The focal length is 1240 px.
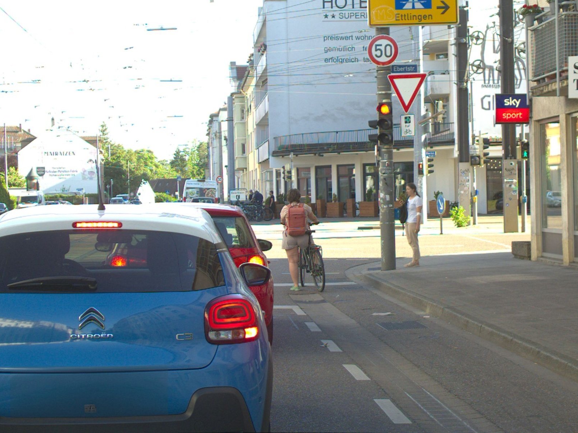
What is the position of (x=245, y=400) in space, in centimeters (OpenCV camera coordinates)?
(-20, 84, 569)

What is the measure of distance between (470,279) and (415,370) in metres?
8.49

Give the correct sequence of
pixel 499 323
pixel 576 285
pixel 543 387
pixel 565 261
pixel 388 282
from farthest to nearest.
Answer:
pixel 565 261
pixel 388 282
pixel 576 285
pixel 499 323
pixel 543 387

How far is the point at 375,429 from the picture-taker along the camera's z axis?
8251 millimetres

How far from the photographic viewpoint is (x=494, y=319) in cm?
1379

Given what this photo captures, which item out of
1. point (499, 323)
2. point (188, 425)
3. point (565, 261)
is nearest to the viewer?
point (188, 425)

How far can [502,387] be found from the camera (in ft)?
32.3

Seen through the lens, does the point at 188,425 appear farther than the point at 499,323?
No

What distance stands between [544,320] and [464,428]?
5.31 meters

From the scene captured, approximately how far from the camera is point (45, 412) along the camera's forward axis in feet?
18.1

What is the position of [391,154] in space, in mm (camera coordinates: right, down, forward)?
(5752, -3431, 69557)

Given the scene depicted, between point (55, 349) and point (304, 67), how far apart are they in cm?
6889

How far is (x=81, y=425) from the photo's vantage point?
18.1 feet

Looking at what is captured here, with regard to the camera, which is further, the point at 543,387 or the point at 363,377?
the point at 363,377

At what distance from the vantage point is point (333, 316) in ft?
53.7

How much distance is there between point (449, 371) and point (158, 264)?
18.4 feet

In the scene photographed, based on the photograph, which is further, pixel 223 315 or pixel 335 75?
pixel 335 75

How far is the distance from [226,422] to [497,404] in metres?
4.03

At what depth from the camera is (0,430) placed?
5.54 metres

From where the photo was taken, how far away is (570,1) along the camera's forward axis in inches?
755

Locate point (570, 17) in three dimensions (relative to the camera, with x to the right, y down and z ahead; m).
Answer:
(4.36, -3.06, 19.22)

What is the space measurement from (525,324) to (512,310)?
4.43 feet

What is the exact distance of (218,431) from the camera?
5.55 metres
